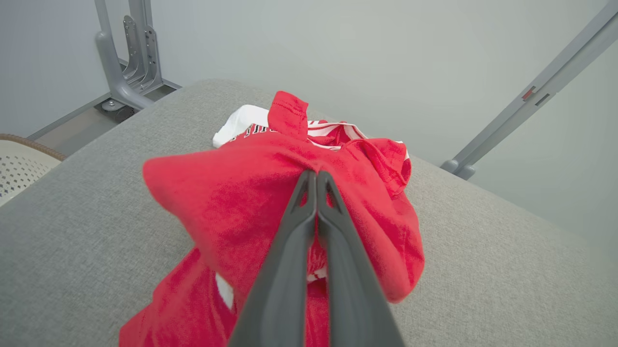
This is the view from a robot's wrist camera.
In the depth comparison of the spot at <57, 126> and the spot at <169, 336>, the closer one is the spot at <169, 336>.
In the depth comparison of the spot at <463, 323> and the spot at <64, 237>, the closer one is the spot at <64, 237>.
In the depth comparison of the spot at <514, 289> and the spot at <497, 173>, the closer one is the spot at <514, 289>.
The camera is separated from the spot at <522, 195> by 69.0 centimeters.
